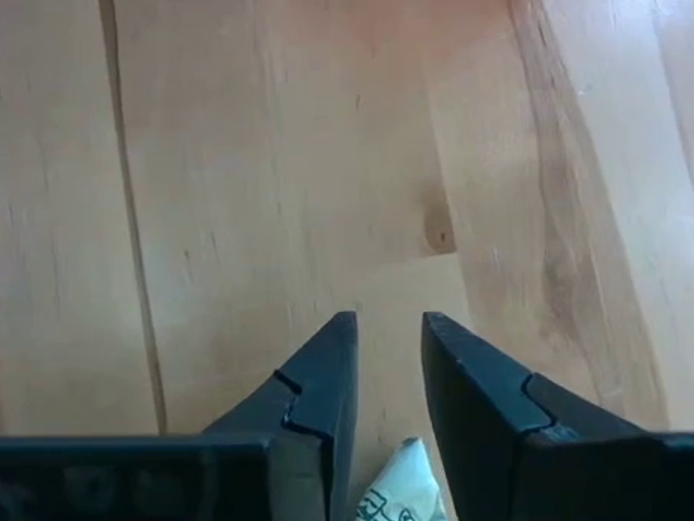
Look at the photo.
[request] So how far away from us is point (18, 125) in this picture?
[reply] About 12.3 cm.
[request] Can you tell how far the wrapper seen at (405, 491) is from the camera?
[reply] About 12.2 cm.
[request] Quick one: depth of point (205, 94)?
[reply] About 13.3 cm.
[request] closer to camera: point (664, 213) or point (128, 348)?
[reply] Point (128, 348).
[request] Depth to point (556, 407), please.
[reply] About 6.5 cm.
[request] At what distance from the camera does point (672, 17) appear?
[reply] About 16.8 cm.
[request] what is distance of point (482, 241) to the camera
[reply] About 14.4 cm.
